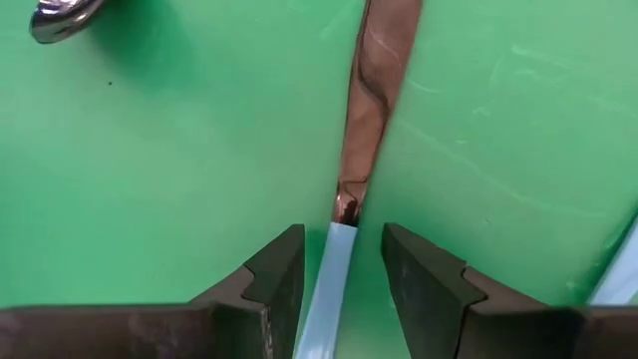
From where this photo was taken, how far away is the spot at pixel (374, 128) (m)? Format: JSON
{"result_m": 0.109}
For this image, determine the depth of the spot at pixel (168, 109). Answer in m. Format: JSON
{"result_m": 0.125}
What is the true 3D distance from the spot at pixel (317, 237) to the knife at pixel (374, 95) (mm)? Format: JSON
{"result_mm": 52}
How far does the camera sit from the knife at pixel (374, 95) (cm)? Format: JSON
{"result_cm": 11.0}
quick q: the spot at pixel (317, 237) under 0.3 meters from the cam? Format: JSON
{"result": true}
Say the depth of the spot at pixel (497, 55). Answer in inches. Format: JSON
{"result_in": 4.1}
